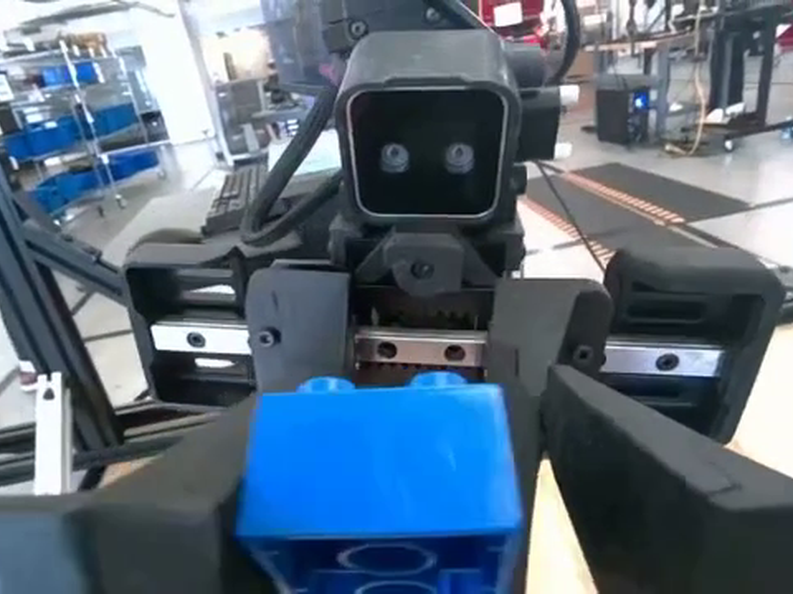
Measured at the fingertips, my distance to the blue block at <380, 510> is 50 mm.
